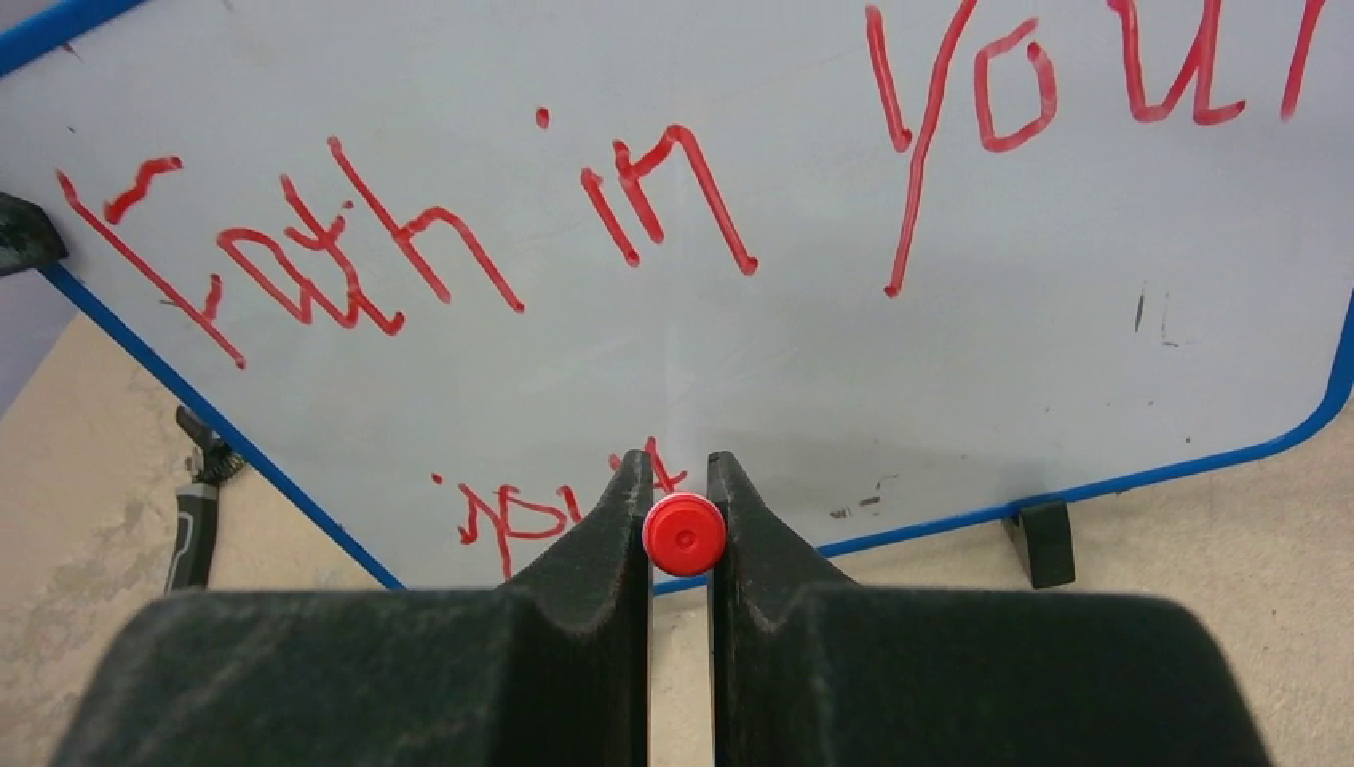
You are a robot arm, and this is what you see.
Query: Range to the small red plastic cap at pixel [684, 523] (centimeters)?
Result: 9.4
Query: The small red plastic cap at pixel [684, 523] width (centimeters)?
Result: 1.1
